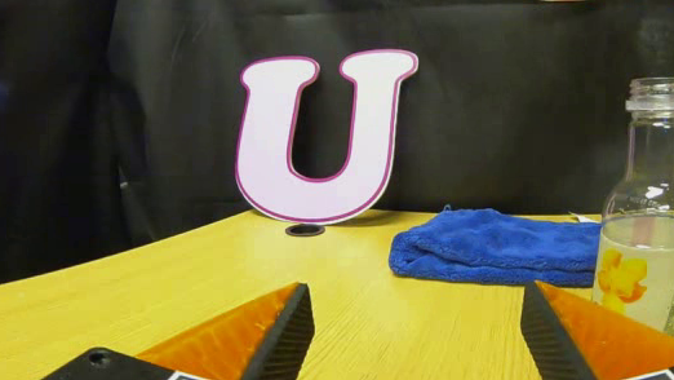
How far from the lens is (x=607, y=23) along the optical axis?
0.447 meters

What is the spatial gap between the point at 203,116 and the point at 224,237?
0.278 metres

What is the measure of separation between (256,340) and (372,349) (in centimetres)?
20.0

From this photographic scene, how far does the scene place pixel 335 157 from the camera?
2.336 ft

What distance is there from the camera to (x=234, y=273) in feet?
1.479

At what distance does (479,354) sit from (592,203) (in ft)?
1.422

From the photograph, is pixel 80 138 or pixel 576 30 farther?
pixel 80 138

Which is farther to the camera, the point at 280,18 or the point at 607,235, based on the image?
the point at 280,18

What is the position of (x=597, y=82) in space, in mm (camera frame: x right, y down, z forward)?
(372, -166, 491)

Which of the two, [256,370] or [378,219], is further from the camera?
[378,219]

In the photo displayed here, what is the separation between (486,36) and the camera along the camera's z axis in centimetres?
53.9

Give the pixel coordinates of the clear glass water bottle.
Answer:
(655, 207)

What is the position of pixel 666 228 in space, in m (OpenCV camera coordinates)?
(0.162, 0.032, 0.162)

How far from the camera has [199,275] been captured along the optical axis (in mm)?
439

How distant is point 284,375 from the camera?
4.72 inches

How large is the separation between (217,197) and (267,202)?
0.132 meters

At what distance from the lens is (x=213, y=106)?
0.724 metres

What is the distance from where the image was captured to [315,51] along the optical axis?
675 mm
